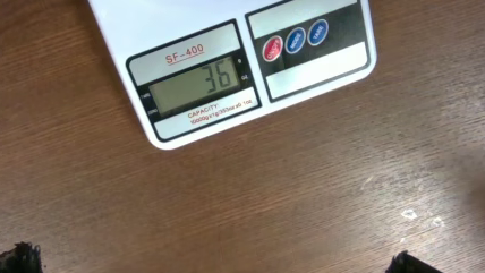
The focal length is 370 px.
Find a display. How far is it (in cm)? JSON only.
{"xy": [205, 82], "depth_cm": 22.1}
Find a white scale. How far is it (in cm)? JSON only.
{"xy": [234, 16], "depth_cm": 21.0}
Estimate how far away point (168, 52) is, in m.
0.212
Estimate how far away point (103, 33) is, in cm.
20.5
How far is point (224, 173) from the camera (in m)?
0.256
